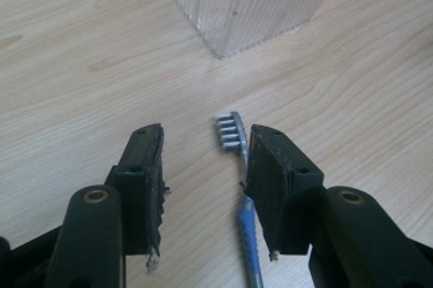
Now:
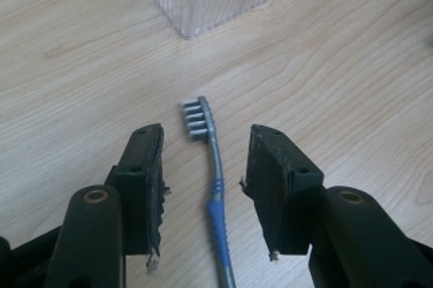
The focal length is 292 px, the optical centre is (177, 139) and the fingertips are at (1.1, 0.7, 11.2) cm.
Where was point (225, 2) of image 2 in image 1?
[258, 26]
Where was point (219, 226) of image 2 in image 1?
[250, 234]
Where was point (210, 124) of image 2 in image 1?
[242, 137]
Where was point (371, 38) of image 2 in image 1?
[394, 65]
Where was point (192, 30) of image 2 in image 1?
[227, 51]
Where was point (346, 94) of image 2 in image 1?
[371, 116]
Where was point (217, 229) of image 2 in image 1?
[248, 237]
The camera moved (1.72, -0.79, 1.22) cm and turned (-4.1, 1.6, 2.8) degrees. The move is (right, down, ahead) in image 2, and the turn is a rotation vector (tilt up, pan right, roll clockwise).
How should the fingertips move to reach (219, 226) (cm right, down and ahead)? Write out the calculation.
Same point in image 1: (250, 234)
Lens distortion: small
Corrected for the turn = (250, 234) rotated by (4.1, -1.6, -2.8) degrees = (244, 207)
Shift in x = 244 - 219 = 25 px
Pixels from centre = 244 - 177 = 67 px
Depth = (focal length * move right - pixels from centre * move ahead) / shift = (292 * 1.72 - 67 * 1.22) / 25 = (502.24 - 81.74) / 25 = 420.5 / 25 = 16.8 cm
Right of the camera = (x - centre x) * depth / focal length = (219 - 177) * 16.8 / 292 = 2.4 cm
Down from the camera = (y - centre y) * depth / focal length = (226 - 139) * 16.8 / 292 = 5.0 cm
Offset = (right, down, depth) - fingertips = (2.4, 5.0, 16.8) - (1.1, 0.7, 11.2) = (1.3, 4.3, 5.6) cm
Would closing now pinch that exact spot? no
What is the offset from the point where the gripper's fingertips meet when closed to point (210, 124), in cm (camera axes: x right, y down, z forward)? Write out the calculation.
Same point in image 1: (242, 137)
Lens distortion: small
Corrected for the turn = (242, 137) rotated by (4.1, -1.6, -2.8) degrees = (233, 113)
Shift in x = 233 - 210 = 23 px
Pixels from centre = 233 - 177 = 56 px
Depth = (focal length * move right - pixels from centre * move ahead) / shift = (292 * 1.72 - 56 * 1.22) / 23 = (502.24 - 68.32) / 23 = 433.92 / 23 = 18.9 cm
Right of the camera = (x - centre x) * depth / focal length = (210 - 177) * 18.9 / 292 = 2.1 cm
Down from the camera = (y - centre y) * depth / focal length = (124 - 139) * 18.9 / 292 = -1.0 cm
Offset = (right, down, depth) - fingertips = (2.1, -1.0, 18.9) - (1.1, 0.7, 11.2) = (1.0, -1.7, 7.7) cm
Would closing now pinch that exact spot? no
